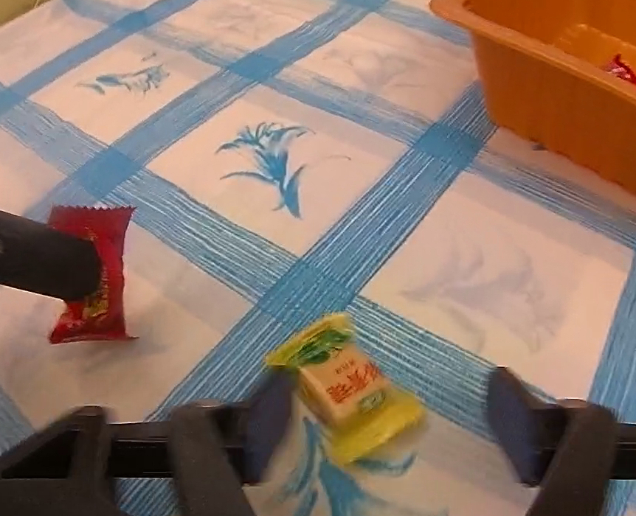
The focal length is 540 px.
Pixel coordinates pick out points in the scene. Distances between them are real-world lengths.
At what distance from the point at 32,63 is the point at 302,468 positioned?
313mm

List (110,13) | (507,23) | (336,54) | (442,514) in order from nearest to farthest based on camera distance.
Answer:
(442,514) < (507,23) < (336,54) < (110,13)

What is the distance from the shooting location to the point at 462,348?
18.7 cm

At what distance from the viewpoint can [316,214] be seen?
0.228 m

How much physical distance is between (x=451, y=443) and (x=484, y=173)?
0.434 feet

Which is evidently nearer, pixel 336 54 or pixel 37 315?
pixel 37 315

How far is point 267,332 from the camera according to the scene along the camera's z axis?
0.192 metres

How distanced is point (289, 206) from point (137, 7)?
24.4cm

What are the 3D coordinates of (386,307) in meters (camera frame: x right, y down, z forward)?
(0.025, 0.018, 0.199)

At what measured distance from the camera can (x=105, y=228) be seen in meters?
0.171

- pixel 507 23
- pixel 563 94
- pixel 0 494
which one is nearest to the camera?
pixel 0 494

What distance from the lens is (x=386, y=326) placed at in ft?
0.635

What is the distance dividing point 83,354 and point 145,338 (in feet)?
0.081

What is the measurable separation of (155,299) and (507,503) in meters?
0.141

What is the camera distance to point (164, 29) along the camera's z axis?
340mm

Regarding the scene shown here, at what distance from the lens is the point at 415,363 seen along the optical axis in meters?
0.183

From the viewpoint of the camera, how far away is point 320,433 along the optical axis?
0.167m

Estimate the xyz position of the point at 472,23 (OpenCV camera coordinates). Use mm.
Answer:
(63, -99, 211)

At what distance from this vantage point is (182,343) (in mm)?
189

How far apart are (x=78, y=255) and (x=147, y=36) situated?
0.804ft

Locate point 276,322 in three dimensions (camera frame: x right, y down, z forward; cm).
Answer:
(-1.5, 2.3, 19.5)

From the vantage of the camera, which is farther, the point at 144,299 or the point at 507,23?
the point at 507,23

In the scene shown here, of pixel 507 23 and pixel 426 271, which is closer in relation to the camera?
pixel 426 271
